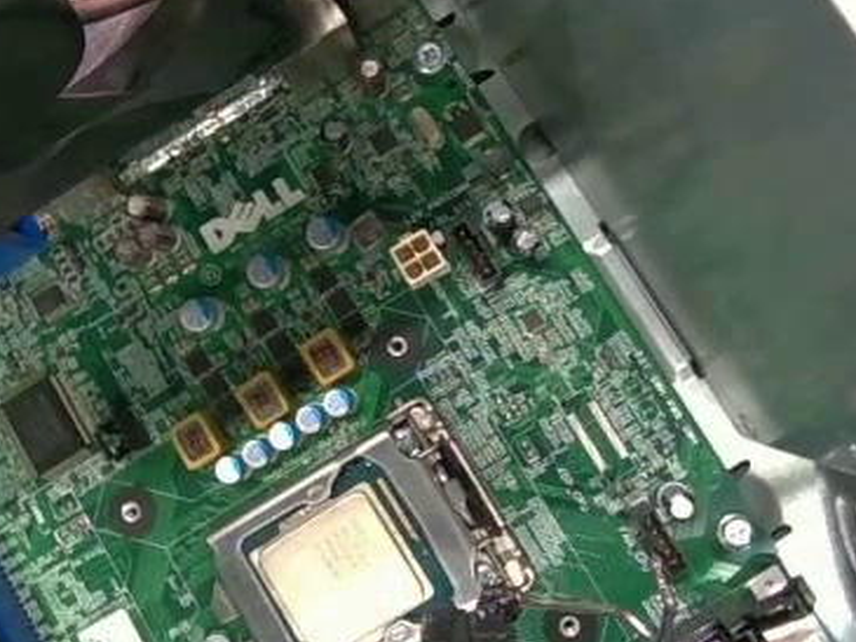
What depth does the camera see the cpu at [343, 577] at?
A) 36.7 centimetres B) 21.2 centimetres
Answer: B)
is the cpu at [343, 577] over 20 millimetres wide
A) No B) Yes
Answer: B)
